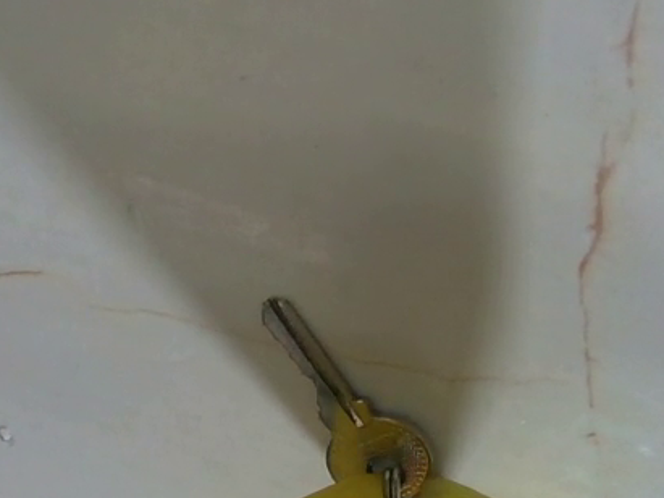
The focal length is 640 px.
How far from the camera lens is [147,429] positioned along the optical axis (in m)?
0.10

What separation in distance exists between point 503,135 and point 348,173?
0.062 feet

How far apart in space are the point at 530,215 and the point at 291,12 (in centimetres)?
3.6

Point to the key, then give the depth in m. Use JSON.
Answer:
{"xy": [340, 393], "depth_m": 0.087}

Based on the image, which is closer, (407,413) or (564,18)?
(564,18)

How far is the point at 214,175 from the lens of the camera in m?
0.08

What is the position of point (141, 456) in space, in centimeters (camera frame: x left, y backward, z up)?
(3.0, -10.2, -3.3)

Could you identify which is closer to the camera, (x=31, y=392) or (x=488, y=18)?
(x=488, y=18)

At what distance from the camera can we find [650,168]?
0.220ft

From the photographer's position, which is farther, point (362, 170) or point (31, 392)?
point (31, 392)

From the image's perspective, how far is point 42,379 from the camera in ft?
0.33

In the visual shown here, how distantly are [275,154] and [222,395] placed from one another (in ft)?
0.12

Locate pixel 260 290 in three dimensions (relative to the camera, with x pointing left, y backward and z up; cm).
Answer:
(0.9, -8.6, -0.6)

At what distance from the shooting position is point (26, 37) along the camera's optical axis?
0.272ft

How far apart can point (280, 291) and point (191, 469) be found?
0.04 meters

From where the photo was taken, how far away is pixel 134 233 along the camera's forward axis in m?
0.09

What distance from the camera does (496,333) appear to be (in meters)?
0.08

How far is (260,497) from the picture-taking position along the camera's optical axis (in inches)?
3.87
